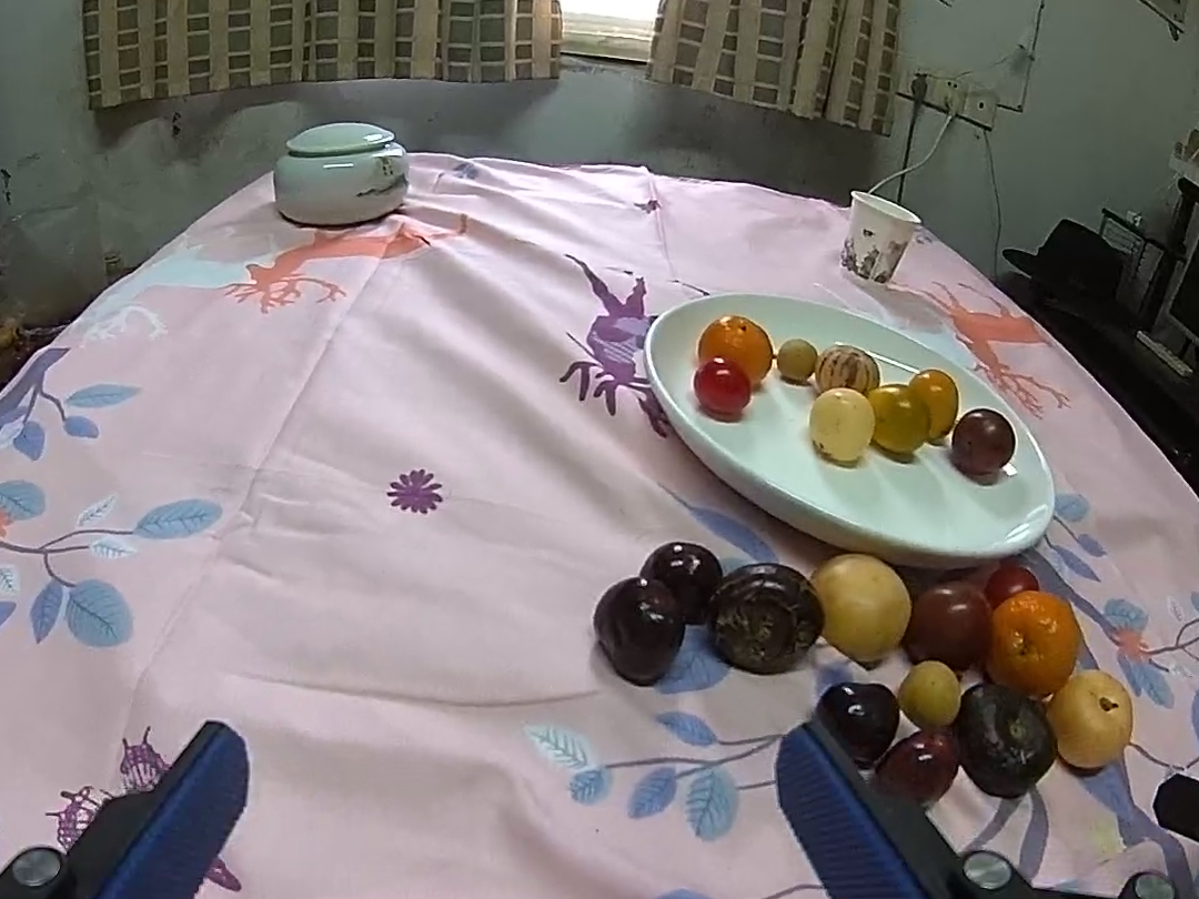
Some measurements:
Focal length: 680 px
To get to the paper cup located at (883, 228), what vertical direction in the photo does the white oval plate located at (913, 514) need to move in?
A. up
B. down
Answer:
A. up
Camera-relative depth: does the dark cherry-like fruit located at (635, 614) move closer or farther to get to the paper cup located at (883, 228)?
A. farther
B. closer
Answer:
A. farther
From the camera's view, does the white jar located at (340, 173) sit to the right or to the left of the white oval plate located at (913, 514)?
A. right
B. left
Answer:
B. left
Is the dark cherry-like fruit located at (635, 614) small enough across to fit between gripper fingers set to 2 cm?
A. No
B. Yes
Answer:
A. No
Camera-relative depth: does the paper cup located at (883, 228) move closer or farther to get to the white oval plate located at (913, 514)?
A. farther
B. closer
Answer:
B. closer
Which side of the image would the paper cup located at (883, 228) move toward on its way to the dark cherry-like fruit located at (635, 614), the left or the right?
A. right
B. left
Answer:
B. left
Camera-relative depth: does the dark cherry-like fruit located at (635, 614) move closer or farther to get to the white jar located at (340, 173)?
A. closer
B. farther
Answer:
B. farther
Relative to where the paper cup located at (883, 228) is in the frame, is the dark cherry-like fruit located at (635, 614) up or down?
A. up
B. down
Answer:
B. down
